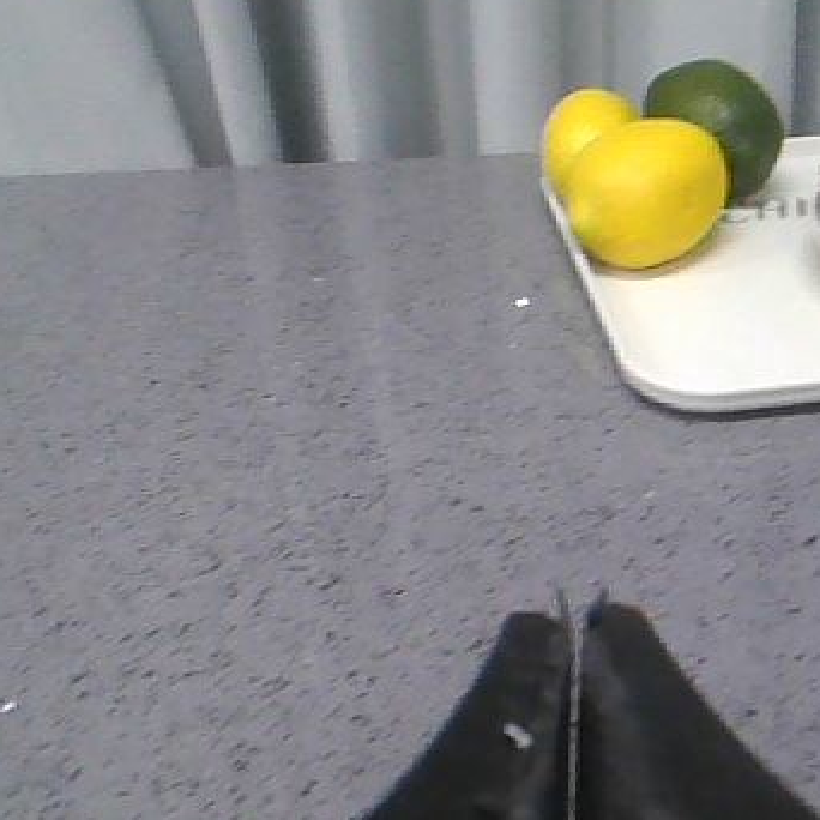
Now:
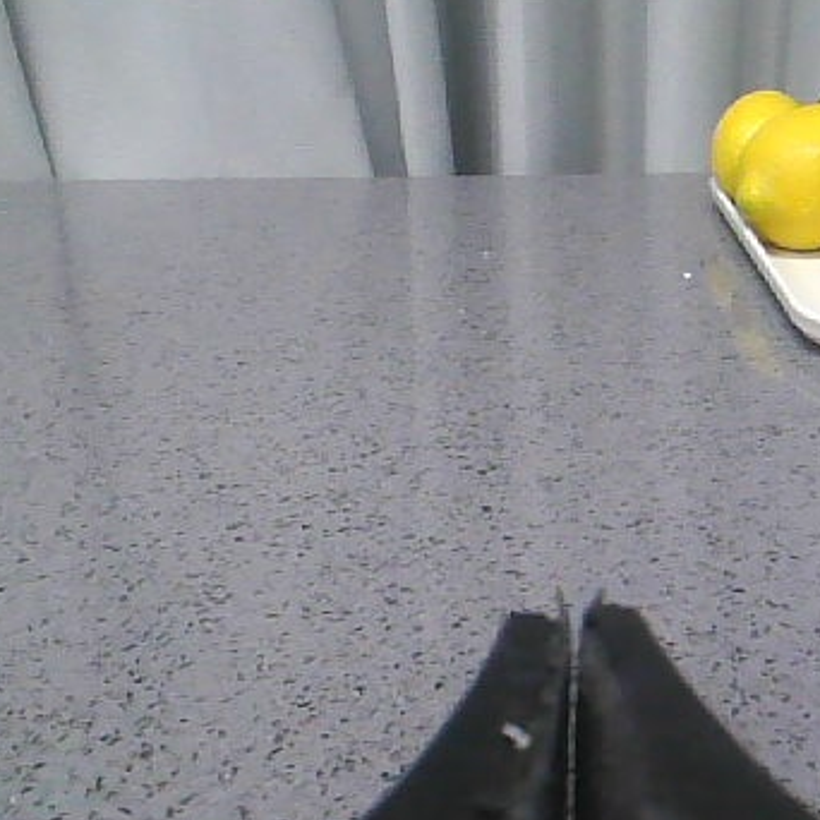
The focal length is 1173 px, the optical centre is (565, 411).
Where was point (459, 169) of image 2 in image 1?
[287, 154]
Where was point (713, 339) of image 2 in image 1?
[548, 392]
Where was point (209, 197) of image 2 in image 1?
[18, 205]
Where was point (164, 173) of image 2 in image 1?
out of view
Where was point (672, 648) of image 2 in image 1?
hidden
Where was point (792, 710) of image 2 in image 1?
out of view
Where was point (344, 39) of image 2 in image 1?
[152, 26]
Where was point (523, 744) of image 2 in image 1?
on the gripper
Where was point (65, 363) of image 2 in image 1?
out of view
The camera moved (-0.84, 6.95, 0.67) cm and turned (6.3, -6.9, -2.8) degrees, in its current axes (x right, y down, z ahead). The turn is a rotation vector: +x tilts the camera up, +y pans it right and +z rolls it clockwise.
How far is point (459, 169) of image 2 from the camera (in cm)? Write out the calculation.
In image 1: (287, 154)
Lens distortion: small
Without the rotation = (287, 154) rotated by (-6.3, 6.9, 2.8) degrees = (446, 281)
Disparity in y = 281 - 169 = 112 px
Pixels from centre = 281 - 411 = -130 px
Depth = (focal length * move down - pixels from centre * move ahead) / disparity = (1173 * 6.95 - (-130) * 0.67) / 112 = (8152.35 - (-87.1)) / 112 = 8239.45 / 112 = 73.6 cm
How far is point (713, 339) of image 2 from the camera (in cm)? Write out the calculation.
In image 1: (548, 392)
Lens distortion: small
Without the rotation = (548, 392) rotated by (-6.3, 6.9, 2.8) degrees = (688, 524)
Disparity in y = 524 - 339 = 185 px
Pixels from centre = 524 - 411 = 113 px
Depth = (focal length * move down - pixels from centre * move ahead) / disparity = (1173 * 6.95 - 113 * 0.67) / 185 = (8152.35 - 75.71) / 185 = 8076.64 / 185 = 43.7 cm
